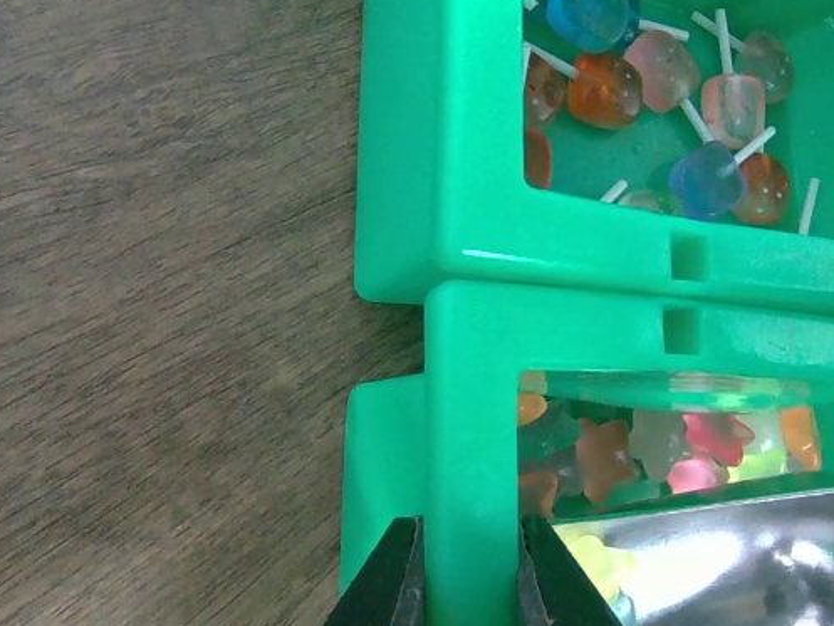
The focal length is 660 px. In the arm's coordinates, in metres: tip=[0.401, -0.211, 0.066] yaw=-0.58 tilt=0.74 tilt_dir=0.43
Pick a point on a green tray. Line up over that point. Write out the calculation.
Green tray: pixel (450, 445)
Spot straight below the gripper: (470, 555)
Offset right in the picture ~ -0.010 m
Offset up in the picture ~ 0.016 m
Picture right, in the arm's axes = (cos(yaw), sin(yaw)) = (cos(-0.58), sin(-0.58)) = (0.836, -0.548)
Picture up, in the arm's axes = (-sin(yaw), cos(yaw)) = (0.548, 0.836)
Move = offset right * picture right + offset up * picture up = -0.010 * (0.836, -0.548) + 0.016 * (0.548, 0.836) = (0.000, 0.019) m
New position = tip + move = (0.401, -0.211) + (0.000, 0.019) = (0.401, -0.192) m
Length of the move = sqrt(0.000**2 + 0.019**2) = 0.019 m
Lined up before moving (within 0.02 m)? 0.019 < 0.02, so yes
